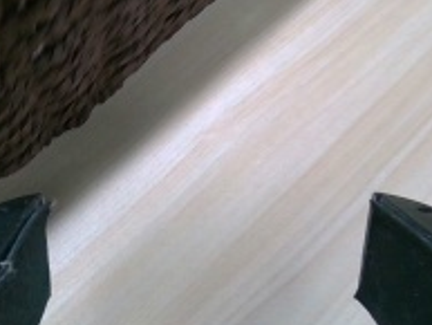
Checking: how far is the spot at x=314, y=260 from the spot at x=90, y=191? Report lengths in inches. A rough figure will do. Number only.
4
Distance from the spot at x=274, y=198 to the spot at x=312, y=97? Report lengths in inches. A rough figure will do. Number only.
2
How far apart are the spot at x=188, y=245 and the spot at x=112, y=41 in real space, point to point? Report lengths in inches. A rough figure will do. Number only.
3
